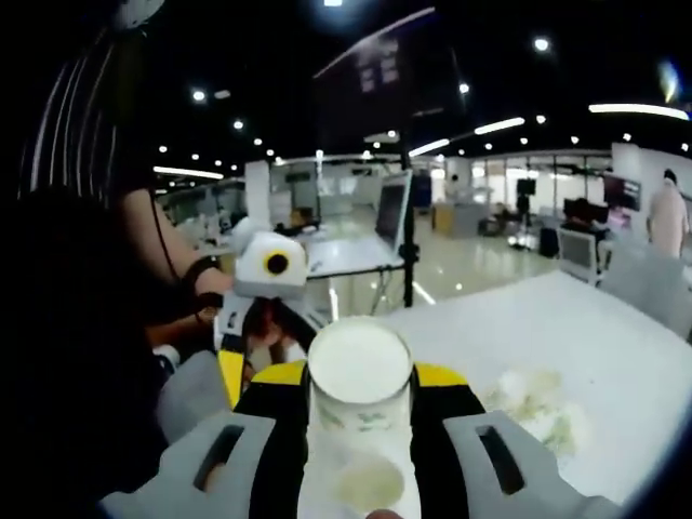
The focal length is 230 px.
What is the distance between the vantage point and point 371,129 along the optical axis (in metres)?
0.595

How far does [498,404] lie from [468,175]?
20.107 feet

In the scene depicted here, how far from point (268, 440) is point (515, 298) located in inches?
32.22

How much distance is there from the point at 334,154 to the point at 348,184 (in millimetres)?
903

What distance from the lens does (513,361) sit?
38.1cm

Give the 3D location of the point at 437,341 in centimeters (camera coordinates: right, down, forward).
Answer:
(18.9, 18.6, 50.3)

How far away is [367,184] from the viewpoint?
5621 mm

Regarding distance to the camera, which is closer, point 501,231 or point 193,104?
point 193,104

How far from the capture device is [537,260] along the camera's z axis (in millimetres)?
3322

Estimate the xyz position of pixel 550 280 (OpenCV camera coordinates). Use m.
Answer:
(0.834, 0.076, 0.732)

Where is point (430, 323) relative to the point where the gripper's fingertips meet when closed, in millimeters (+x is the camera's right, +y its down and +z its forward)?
(184, 107, 450)

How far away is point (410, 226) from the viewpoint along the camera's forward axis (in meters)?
0.742

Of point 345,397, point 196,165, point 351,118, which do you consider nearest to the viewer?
point 345,397

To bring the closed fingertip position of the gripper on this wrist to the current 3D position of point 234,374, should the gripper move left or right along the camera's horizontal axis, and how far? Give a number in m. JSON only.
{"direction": "left", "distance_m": 0.111}

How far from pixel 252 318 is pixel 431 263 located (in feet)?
11.887

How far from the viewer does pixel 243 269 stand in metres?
0.211

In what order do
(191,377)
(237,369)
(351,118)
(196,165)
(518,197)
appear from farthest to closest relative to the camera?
1. (196,165)
2. (518,197)
3. (351,118)
4. (191,377)
5. (237,369)

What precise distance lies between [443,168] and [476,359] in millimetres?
5934

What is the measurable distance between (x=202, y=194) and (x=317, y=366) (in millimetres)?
6519

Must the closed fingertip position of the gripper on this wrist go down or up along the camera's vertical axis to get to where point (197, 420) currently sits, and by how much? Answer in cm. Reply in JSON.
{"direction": "down", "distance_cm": 13.7}

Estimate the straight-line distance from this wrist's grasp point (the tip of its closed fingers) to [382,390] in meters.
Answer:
0.035

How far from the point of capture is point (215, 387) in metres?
0.237

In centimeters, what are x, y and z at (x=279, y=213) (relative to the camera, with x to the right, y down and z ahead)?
(-216.5, -137.1, 599.2)

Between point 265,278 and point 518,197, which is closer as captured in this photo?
point 265,278

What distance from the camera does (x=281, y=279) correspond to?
0.752 feet

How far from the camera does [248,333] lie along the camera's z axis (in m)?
0.205

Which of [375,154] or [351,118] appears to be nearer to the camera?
[351,118]
